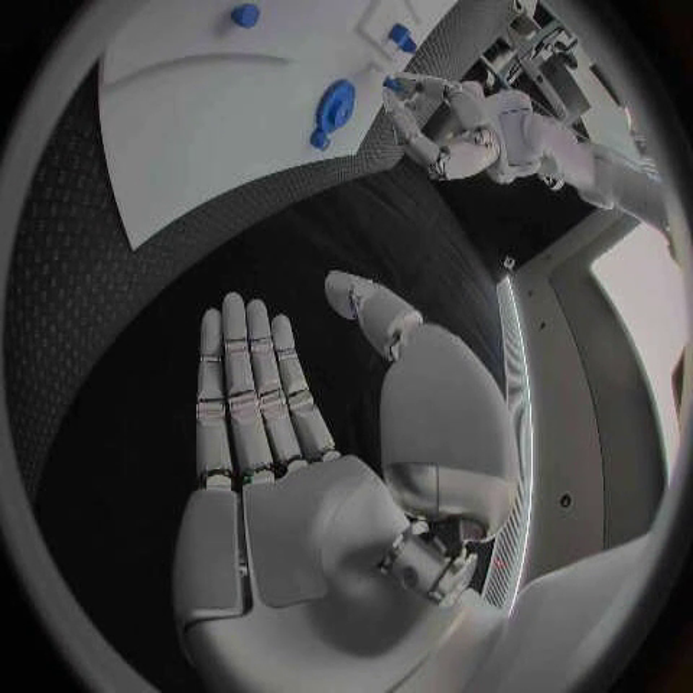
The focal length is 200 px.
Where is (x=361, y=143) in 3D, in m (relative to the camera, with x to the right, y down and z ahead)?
(0.042, -0.339, 0.320)

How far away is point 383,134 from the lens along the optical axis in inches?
13.90

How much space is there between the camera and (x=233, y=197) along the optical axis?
0.181 meters

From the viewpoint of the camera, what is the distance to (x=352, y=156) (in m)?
0.342

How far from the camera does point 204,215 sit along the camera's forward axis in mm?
163

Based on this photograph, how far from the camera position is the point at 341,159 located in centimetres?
31.5

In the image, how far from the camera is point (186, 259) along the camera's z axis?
17.9cm

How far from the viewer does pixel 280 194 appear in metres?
0.258

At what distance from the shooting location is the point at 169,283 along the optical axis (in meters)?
0.174

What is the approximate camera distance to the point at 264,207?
0.248 m
